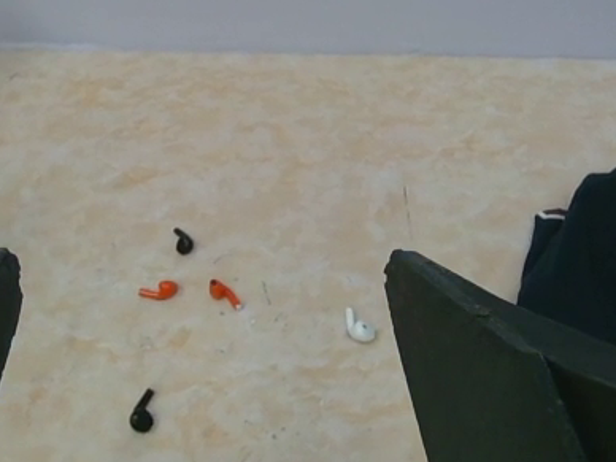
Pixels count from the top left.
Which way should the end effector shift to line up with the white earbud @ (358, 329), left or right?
Easy: right.
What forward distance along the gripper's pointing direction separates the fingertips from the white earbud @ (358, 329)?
About 12.3 cm, forward only.
